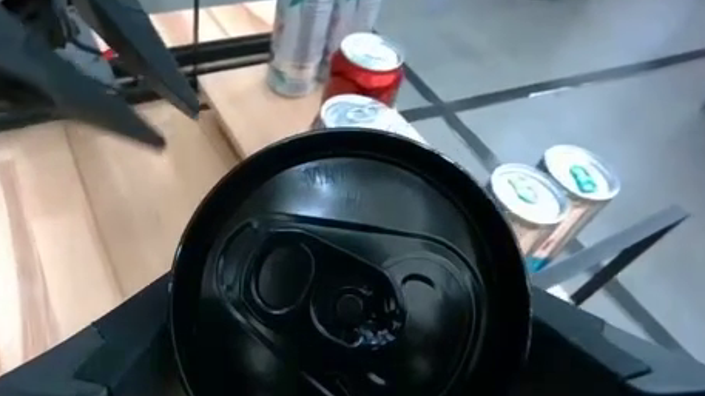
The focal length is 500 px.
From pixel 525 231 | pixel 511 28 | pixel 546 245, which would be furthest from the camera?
pixel 511 28

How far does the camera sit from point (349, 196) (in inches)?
3.26

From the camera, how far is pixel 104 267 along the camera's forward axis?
0.42 meters

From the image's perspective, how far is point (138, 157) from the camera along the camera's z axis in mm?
512

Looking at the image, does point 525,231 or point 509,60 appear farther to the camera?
point 509,60

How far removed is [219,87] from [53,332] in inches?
12.02

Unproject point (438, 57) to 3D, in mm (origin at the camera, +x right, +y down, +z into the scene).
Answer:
(398, -662, 2428)

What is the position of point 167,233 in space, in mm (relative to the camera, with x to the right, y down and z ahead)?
(-176, 34, 459)

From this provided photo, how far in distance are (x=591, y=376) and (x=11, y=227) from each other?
0.49 meters

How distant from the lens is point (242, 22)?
2.376 ft

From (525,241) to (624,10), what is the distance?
3477 millimetres

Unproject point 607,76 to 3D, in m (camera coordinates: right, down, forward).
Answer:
(1.250, -0.604, 2.636)

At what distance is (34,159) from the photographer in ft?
1.57

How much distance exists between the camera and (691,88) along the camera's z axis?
272.0cm

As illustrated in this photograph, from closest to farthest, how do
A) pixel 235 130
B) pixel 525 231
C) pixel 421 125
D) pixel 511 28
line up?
pixel 525 231, pixel 235 130, pixel 421 125, pixel 511 28

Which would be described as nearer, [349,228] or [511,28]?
[349,228]

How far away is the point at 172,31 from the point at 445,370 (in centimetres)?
70.0

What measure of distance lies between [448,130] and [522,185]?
176.3cm

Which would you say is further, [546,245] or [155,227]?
[155,227]

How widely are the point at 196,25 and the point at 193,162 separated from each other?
261 mm

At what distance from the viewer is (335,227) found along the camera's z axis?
81 millimetres

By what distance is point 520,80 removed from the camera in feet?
7.99

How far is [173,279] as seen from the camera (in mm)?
75
